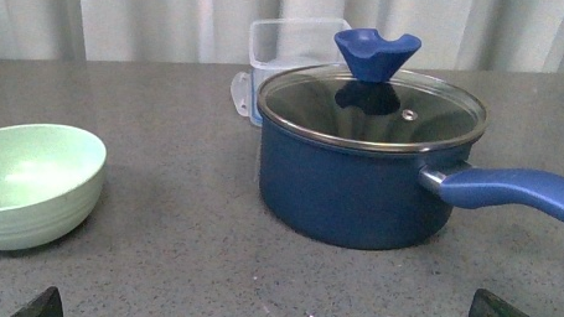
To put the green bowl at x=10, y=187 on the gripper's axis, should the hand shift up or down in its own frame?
It's down in the gripper's frame.
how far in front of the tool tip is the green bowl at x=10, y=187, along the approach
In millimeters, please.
Something like 290 mm.
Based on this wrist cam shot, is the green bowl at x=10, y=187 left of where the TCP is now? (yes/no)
yes
